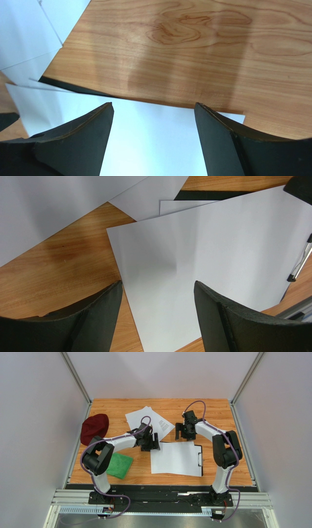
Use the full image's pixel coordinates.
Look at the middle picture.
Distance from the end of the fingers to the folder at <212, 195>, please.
Approximately 10.2 cm.

